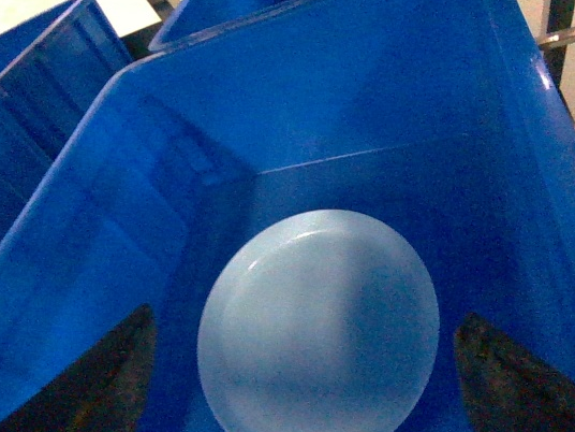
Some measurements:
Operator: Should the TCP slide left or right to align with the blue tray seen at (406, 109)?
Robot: Confirmed: right.
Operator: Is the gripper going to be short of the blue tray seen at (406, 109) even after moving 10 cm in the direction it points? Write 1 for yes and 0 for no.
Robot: 1
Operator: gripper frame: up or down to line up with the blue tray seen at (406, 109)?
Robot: Move the gripper down.
